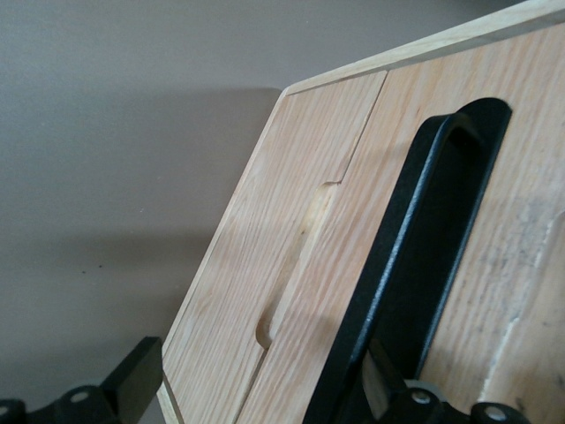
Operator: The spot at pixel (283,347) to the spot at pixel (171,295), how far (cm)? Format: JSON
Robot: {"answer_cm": 18.0}
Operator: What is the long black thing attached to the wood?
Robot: Handle
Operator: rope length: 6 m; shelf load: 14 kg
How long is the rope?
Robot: The rope is 6 m long.
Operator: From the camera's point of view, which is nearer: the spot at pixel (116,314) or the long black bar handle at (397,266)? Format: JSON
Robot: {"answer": "long black bar handle at (397,266)"}
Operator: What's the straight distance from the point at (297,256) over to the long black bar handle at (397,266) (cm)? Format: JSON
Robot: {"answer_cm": 11.3}
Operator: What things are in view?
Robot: A wooden cabinet with a black handle, a plain grey wall, and dark gripper parts are in view.
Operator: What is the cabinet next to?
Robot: The wooden cabinet is next to a plain grey wall.
